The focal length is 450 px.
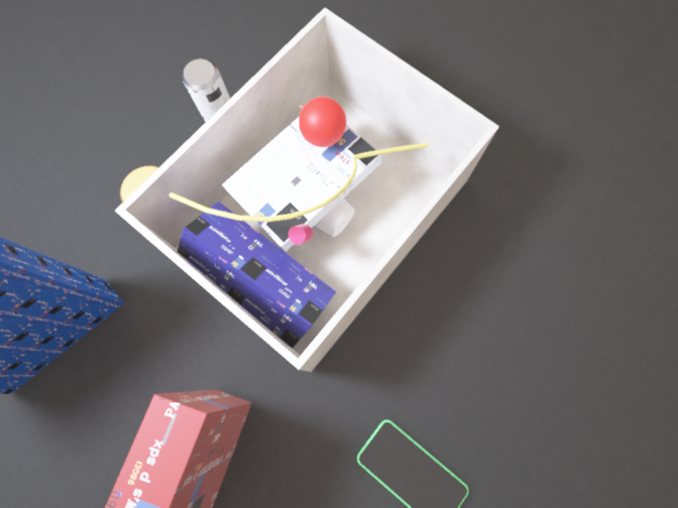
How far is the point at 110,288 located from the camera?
701mm

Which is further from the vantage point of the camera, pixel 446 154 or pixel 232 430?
pixel 446 154

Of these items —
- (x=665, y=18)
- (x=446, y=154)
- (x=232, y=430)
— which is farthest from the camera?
(x=665, y=18)

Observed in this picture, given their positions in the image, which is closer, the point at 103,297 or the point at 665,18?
the point at 103,297

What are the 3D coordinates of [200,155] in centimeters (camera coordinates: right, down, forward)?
(-18.8, -13.4, 61.5)

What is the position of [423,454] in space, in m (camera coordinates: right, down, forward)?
(0.119, 0.282, 0.627)

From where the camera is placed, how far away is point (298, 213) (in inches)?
21.69

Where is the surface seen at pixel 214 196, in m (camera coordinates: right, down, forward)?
(-0.197, -0.092, 0.716)

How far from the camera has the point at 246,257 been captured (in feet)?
1.980

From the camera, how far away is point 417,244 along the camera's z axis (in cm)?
71.9

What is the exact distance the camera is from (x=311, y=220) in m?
0.625

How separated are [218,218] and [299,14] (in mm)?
469

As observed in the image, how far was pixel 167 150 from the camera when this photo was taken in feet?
2.536

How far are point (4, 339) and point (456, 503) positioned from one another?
618 millimetres

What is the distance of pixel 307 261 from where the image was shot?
28.03 inches

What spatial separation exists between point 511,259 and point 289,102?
433 millimetres

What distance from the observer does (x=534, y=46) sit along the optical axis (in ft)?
2.678

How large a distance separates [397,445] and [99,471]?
0.419 meters

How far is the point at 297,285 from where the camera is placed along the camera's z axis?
0.612 metres

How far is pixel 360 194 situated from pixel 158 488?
492 mm

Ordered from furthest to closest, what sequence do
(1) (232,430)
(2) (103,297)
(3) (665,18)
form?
(3) (665,18) > (2) (103,297) > (1) (232,430)

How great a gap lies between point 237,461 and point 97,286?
32.0cm

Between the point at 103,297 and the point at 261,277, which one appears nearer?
the point at 261,277
